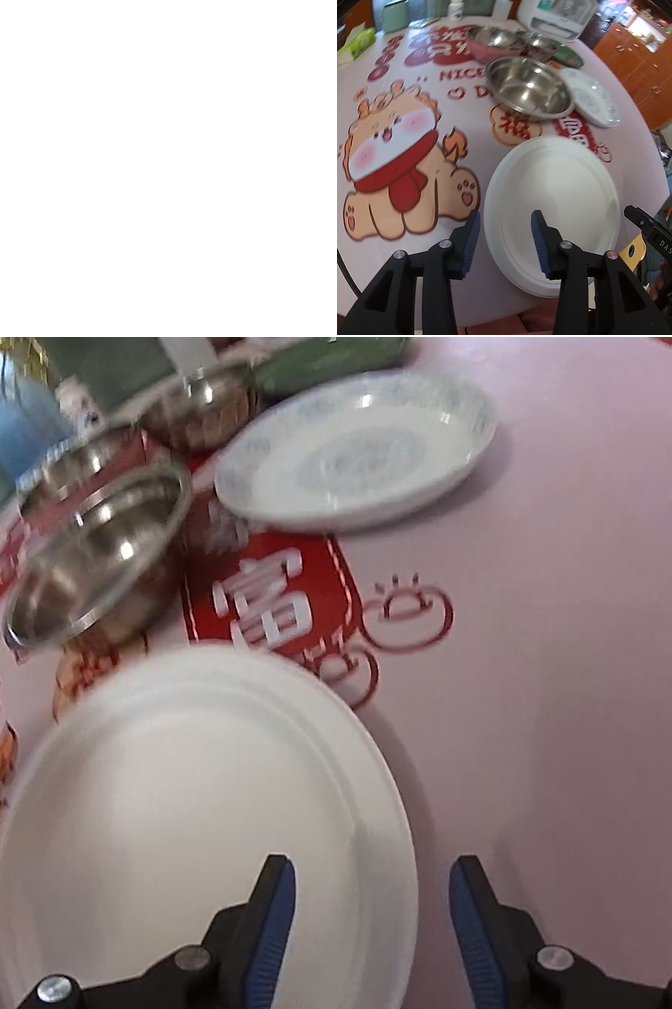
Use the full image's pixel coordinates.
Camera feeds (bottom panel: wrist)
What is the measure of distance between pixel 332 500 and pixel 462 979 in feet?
0.843

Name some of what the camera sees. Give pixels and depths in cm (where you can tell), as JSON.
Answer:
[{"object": "round table", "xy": [640, 715], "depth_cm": 16.0}, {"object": "green plate", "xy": [336, 353], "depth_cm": 43.3}, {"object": "small steel bowl", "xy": [208, 404]}, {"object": "blue-patterned plate", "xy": [361, 450], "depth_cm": 29.6}, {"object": "large white plate", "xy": [199, 831], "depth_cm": 19.2}]

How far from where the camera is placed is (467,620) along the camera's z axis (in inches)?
8.15

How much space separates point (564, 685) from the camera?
176 mm

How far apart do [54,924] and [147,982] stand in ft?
0.611

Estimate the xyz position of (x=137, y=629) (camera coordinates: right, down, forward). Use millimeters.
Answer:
(-118, -29, 265)

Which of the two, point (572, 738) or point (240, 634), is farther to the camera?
point (240, 634)

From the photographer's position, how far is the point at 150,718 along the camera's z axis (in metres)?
0.223

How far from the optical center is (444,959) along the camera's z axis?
13.7cm

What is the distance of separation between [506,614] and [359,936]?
148mm

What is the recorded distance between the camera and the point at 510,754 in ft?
0.555

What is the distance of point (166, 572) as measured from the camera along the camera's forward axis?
0.834 feet

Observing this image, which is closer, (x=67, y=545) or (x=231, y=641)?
(x=231, y=641)

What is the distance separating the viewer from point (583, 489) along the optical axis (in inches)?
9.19

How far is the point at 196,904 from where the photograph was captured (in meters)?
0.174

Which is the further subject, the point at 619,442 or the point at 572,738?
the point at 619,442

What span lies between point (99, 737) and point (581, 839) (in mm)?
231

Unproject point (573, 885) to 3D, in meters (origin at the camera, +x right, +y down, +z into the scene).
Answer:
(0.082, 0.071, 0.136)
